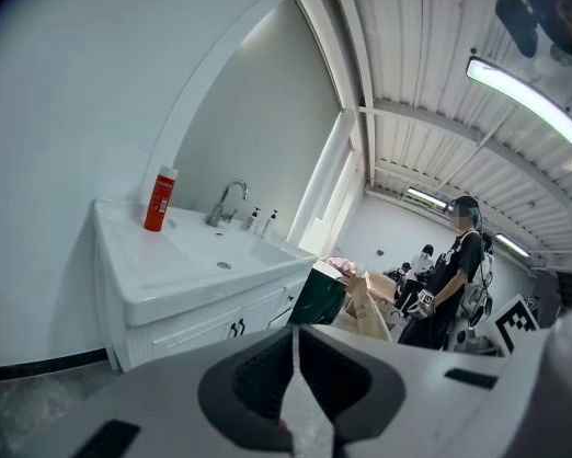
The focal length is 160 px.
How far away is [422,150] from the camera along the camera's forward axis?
8.077 feet

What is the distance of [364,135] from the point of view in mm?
2730

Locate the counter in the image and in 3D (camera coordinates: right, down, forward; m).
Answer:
(155, 275), at (-0.285, 0.095, 0.298)

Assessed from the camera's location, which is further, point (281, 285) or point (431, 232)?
point (431, 232)

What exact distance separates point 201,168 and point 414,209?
5611 millimetres

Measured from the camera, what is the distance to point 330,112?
5.976ft

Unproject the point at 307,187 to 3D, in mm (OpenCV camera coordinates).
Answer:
(278, -547, 2149)

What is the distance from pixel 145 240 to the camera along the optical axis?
0.399 meters

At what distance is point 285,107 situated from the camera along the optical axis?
1172 millimetres

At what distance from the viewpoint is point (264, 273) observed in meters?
0.545

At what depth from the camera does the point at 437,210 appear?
397.7 centimetres

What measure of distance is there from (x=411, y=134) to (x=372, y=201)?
9.200ft

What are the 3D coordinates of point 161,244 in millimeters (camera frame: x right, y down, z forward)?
(-369, 41, 428)

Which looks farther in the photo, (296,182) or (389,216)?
(389,216)

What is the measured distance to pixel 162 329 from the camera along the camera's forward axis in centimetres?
25.7

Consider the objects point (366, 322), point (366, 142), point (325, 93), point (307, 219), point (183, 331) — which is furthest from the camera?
point (366, 142)

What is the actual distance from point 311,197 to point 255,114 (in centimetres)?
135.0

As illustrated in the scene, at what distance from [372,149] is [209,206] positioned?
3480mm
